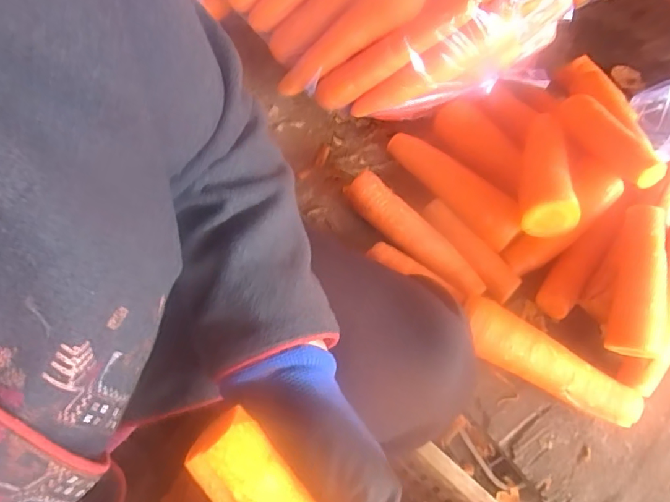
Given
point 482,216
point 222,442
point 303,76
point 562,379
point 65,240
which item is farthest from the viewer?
point 303,76

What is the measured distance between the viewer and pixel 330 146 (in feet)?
2.114

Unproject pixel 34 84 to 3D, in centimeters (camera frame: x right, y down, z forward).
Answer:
(-10.2, -5.7, 16.7)

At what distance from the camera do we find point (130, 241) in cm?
20.2

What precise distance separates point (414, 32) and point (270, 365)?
397mm

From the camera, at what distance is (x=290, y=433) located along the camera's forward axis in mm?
269

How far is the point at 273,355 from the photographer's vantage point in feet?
0.909

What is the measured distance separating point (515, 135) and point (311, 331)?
46.2 cm

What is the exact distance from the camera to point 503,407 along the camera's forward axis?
0.480m

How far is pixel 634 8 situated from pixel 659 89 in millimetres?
248

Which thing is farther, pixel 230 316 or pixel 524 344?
pixel 524 344

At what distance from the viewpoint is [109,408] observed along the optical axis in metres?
0.245

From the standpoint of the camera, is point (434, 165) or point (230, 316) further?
point (434, 165)

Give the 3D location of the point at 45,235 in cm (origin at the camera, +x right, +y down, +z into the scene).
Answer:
(-9.9, -0.5, 16.8)

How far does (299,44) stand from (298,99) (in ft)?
0.285

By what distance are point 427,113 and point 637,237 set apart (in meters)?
0.281

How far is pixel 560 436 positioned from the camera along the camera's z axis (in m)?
0.467

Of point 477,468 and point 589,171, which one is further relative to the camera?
point 589,171

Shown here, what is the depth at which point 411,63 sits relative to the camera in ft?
1.766

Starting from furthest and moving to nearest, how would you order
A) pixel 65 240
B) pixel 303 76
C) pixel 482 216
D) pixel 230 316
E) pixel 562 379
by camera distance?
pixel 303 76 → pixel 482 216 → pixel 562 379 → pixel 230 316 → pixel 65 240

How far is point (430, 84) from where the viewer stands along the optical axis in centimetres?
55.5

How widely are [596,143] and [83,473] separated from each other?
1.861 ft

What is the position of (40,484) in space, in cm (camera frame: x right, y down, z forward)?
(-12.7, 10.1, 21.2)
